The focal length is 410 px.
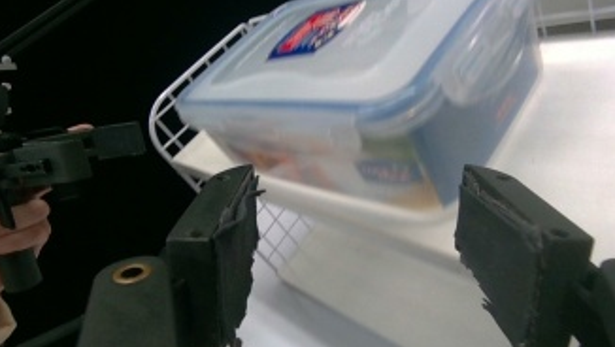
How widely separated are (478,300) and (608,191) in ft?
0.705

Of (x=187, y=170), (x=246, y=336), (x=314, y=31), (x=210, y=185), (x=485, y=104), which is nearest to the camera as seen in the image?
(x=210, y=185)

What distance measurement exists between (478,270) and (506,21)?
0.114 meters

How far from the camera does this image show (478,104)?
0.537ft

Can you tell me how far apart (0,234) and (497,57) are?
13.26 inches

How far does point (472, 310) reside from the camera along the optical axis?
33.3cm

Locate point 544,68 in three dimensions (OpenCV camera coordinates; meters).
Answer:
(0.128, -0.057, 0.215)

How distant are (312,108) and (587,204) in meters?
0.110

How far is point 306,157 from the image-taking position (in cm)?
20.1

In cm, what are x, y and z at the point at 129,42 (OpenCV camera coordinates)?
(-48.0, -35.5, 112.3)

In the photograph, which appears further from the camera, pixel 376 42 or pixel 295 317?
pixel 295 317

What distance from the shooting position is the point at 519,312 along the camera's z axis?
0.075m

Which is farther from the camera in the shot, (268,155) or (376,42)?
(268,155)

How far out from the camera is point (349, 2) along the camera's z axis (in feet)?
0.750

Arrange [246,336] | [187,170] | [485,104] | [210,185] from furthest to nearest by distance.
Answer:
1. [246,336]
2. [187,170]
3. [485,104]
4. [210,185]

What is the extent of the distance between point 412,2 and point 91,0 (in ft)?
3.629

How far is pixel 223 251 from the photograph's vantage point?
2.97 inches

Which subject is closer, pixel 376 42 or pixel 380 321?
pixel 376 42

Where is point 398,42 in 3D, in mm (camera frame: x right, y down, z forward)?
(38, -54, 166)

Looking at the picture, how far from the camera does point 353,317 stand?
1.291 ft

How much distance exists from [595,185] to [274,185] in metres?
0.172

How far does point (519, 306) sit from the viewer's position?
2.96 inches

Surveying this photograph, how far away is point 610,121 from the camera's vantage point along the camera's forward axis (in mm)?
170
